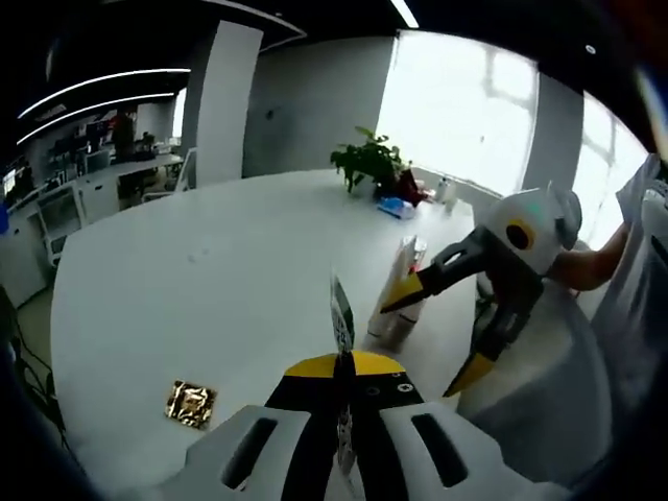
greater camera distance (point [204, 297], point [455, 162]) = point [455, 162]
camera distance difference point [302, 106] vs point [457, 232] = 1.64 m
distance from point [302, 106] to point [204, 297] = 3.04 m
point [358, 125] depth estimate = 2.38 m
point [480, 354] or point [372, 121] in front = point [480, 354]
